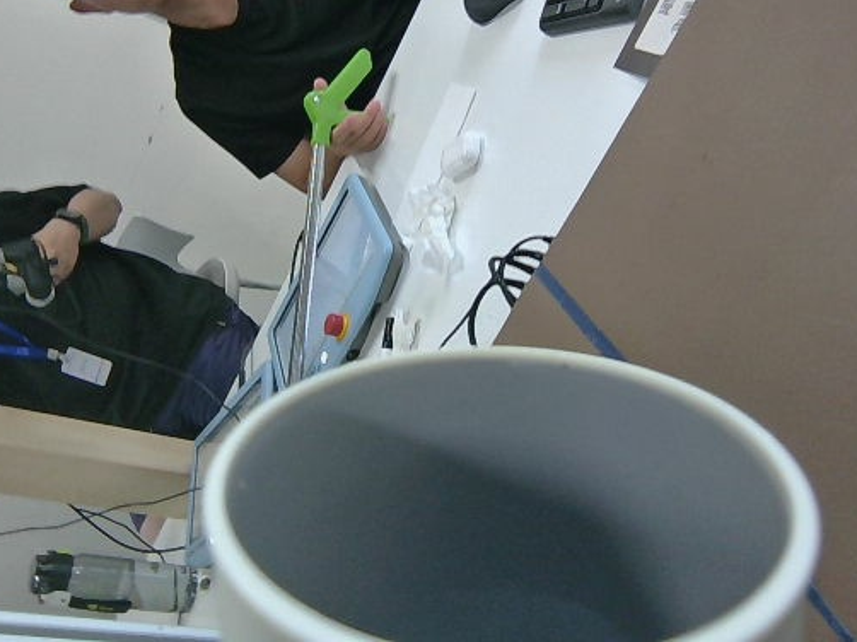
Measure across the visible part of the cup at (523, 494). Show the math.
Actual span ≈ 8.7 cm
Edge pixels: (204, 494), (811, 494)
Span in the image = 811 - 204 = 607 px
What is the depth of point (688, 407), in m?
0.132
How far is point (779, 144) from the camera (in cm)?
40.7
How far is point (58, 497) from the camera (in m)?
1.235
